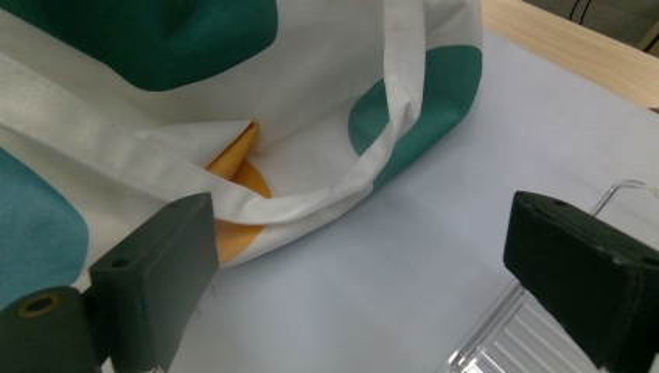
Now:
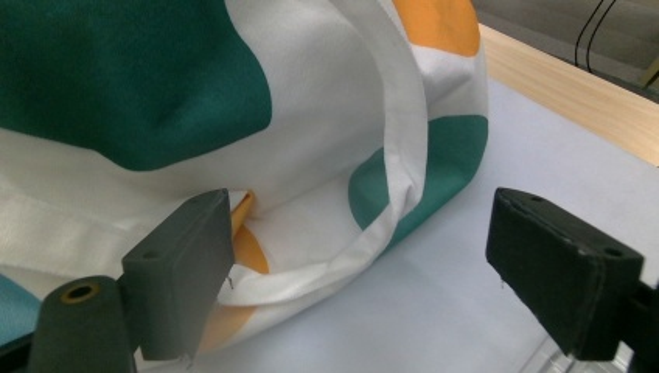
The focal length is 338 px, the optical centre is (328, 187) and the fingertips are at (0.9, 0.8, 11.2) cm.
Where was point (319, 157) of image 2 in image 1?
[321, 85]
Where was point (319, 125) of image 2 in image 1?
[322, 45]
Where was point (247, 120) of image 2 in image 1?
[255, 32]
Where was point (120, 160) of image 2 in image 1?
[130, 77]
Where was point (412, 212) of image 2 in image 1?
[411, 131]
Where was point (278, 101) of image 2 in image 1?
[284, 13]
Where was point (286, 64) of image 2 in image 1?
out of view
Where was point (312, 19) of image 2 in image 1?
out of view
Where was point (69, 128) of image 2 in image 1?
[84, 34]
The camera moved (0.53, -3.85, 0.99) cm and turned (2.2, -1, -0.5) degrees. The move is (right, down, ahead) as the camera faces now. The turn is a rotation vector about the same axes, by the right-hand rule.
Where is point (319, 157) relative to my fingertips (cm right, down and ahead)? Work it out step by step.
Match in image 1: (321, 85)
Lens distortion: small
Corrected for the turn = (321, 85) rotated by (-2.2, 1, 0.5) degrees = (328, 99)
Disparity in y = 99 − 157 = -58 px
Pixels from centre = 99 − 187 = -88 px
Depth = (focal length × move down − pixels from centre × move ahead) ÷ disparity = (338 × (-3.85) − (-88) × 0.99) ÷ (-58) = (-1301.3 − (-87.12)) ÷ (-58) = -1214.18 ÷ (-58) = 20.9 cm
Right of the camera = (x − centre x) × depth ÷ focal length = (319 − 328) × 20.9 ÷ 338 = -0.6 cm
Down from the camera = (y − centre y) × depth ÷ focal length = (157 − 187) × 20.9 ÷ 338 = -1.9 cm
Offset = (right, down, depth) − fingertips = (-0.6, -1.9, 20.9) − (0.9, 0.8, 11.2) = (-1.5, -2.7, 9.7) cm
Between the fingers? no
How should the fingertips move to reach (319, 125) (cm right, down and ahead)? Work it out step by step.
Match in image 1: (322, 45)
Lens distortion: small
Corrected for the turn = (322, 45) rotated by (-2.2, 1, 0.5) degrees = (329, 60)
Disparity in y = 60 − 125 = -65 px
Pixels from centre = 60 − 187 = -127 px
Depth = (focal length × move down − pixels from centre × move ahead) ÷ disparity = (338 × (-3.85) − (-127) × 0.99) ÷ (-65) = (-1301.3 − (-125.73)) ÷ (-65) = -1175.57 ÷ (-65) = 18.1 cm
Right of the camera = (x − centre x) × depth ÷ focal length = (319 − 328) × 18.1 ÷ 338 = -0.5 cm
Down from the camera = (y − centre y) × depth ÷ focal length = (125 − 187) × 18.1 ÷ 338 = -3.3 cm
Offset = (right, down, depth) − fingertips = (-0.5, -3.3, 18.1) − (0.9, 0.8, 11.2) = (-1.4, -4.1, 6.9) cm
Between the fingers? no
